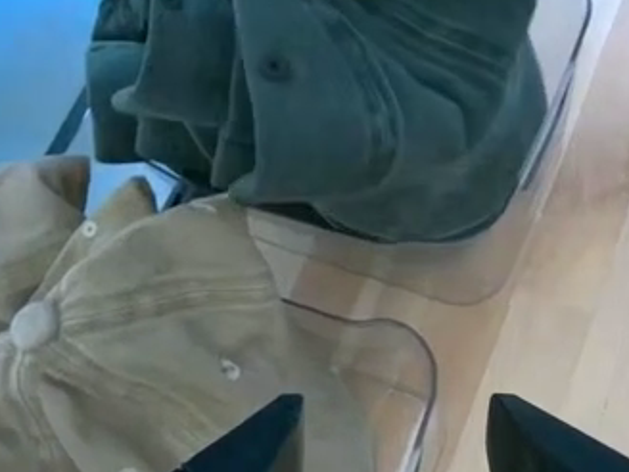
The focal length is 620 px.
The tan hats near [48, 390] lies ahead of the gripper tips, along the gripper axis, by 9.1 centimeters.
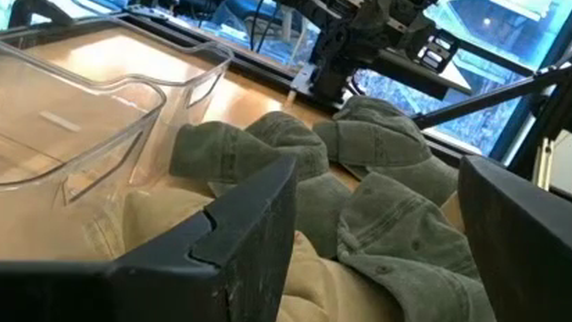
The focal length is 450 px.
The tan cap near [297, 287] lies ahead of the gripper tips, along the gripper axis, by 11.0 centimeters.
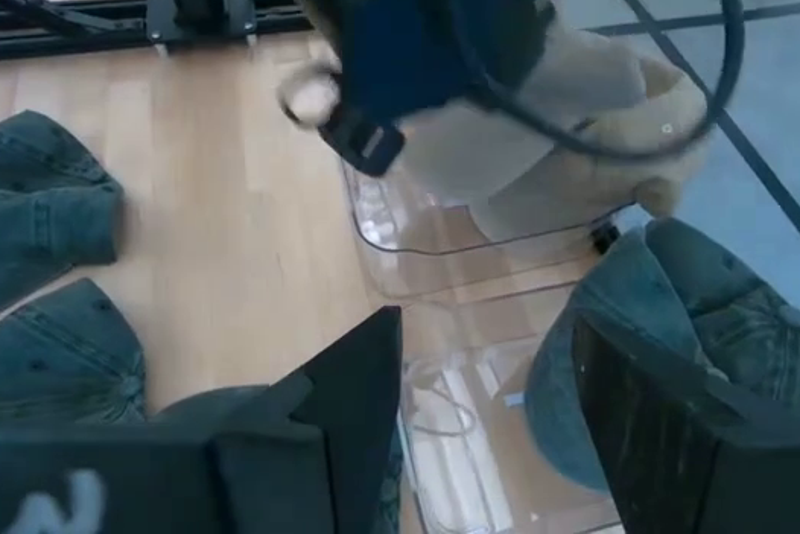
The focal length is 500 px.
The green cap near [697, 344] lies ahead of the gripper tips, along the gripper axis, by 18.0 centimeters.
